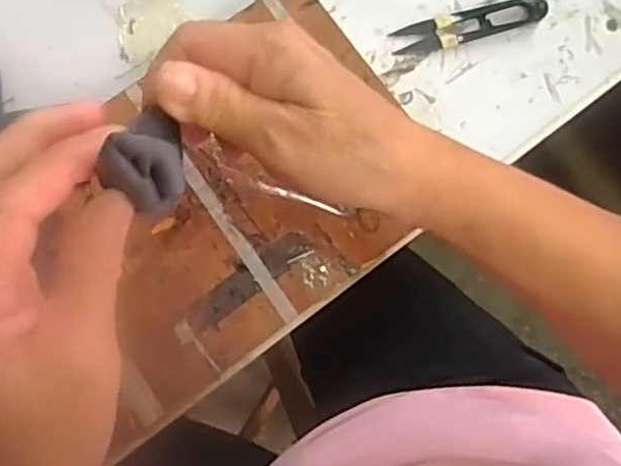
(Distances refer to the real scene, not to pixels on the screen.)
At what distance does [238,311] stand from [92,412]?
0.209m

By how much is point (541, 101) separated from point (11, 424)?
38.1cm

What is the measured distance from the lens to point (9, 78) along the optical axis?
0.405 m

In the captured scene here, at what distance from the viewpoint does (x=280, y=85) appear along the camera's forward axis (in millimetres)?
233

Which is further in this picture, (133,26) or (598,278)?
(133,26)

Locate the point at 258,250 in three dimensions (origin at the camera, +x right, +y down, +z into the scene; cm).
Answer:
(-3.4, 0.9, 41.2)

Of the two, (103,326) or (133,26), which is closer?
(103,326)

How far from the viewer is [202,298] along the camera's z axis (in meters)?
0.404

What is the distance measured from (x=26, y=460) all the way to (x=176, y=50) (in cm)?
14.8

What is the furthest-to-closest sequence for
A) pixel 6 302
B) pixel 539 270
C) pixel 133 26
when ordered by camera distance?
1. pixel 133 26
2. pixel 539 270
3. pixel 6 302

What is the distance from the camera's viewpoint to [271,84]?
233mm

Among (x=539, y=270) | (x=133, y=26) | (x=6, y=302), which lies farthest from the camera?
(x=133, y=26)

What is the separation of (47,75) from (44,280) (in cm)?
27.0

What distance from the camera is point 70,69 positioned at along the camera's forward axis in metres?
0.413

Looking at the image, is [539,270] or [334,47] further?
[334,47]

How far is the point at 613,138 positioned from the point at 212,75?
3.133ft

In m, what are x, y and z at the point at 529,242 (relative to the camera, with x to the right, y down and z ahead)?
(0.080, 0.001, 0.269)

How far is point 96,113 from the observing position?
0.700 feet

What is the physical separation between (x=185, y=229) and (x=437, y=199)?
194 millimetres

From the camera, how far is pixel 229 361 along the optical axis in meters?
0.406

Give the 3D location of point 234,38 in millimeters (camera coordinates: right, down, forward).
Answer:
(-28, -71, 232)

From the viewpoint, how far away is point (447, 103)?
44.6 cm

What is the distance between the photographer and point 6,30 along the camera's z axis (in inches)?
16.00
